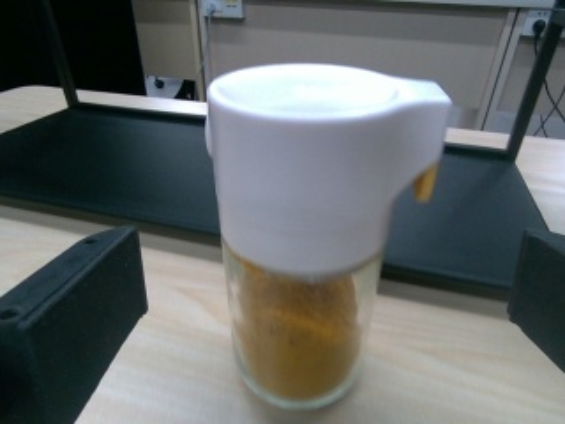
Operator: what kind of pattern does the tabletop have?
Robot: it has a pale wood grain pattern.
Operator: Camera distance of the jar located at (315, 230) in cm?
Robot: 10.4 centimeters
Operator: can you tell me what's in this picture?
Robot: a clear container with a white top and yellowish-brown contents stands on a table between two dark gripper fingers, with a black stand or tray behind it.
Operator: Can you measure the spot at pixel (186, 68) to the jar located at (315, 230) in cm?
Robot: 182.3 centimeters
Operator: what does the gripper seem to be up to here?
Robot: reaching to grab a jar
